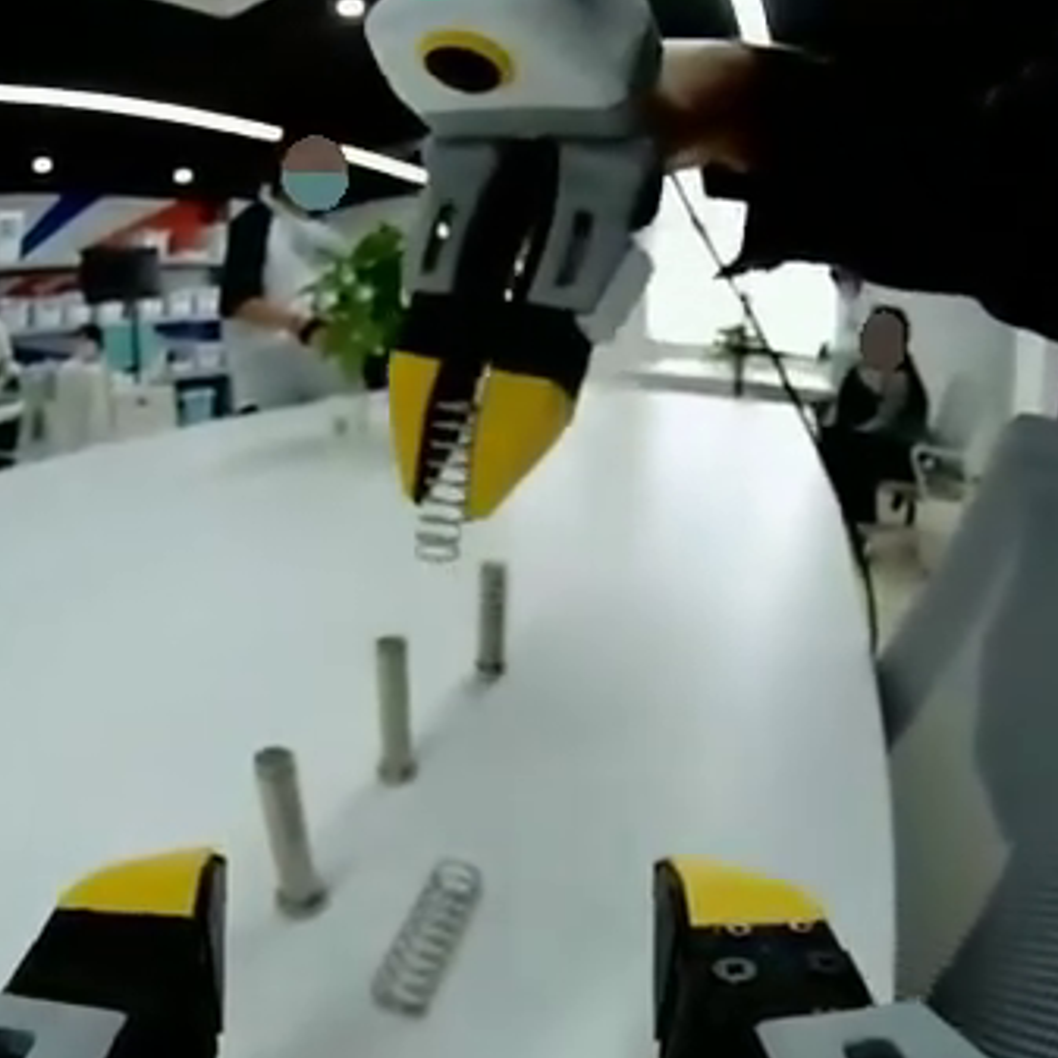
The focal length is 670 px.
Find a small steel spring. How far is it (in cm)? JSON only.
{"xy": [453, 419], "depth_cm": 21.1}
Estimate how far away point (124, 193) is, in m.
3.976
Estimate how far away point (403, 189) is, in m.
4.986
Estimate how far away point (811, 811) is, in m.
0.215
